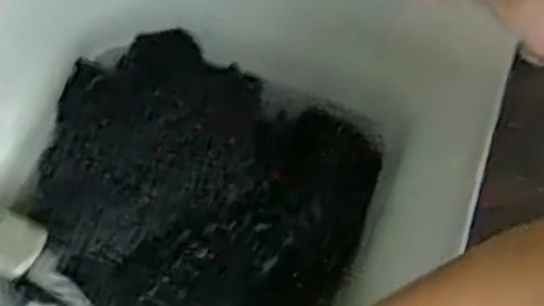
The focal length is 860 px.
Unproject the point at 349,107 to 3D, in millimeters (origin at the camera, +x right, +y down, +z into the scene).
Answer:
(73, -43, 808)

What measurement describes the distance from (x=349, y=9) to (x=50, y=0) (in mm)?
272

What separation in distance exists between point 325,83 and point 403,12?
98mm

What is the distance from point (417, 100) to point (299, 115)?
111 millimetres

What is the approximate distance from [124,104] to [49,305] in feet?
0.647

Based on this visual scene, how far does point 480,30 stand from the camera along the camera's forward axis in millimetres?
788

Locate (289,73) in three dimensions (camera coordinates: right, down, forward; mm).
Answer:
(17, -75, 810)

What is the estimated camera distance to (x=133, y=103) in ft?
2.597

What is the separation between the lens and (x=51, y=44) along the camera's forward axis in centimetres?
78.2

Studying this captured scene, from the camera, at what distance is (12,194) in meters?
0.720

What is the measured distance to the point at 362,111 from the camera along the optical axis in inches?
31.79

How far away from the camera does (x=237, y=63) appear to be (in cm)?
81.0

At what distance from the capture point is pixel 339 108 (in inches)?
31.88

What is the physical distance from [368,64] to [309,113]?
71 millimetres

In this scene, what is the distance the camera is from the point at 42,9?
780mm

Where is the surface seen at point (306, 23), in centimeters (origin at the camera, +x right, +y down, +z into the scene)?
(3.3, -12.1, 80.9)

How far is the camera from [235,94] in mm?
807

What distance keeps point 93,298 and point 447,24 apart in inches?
15.70
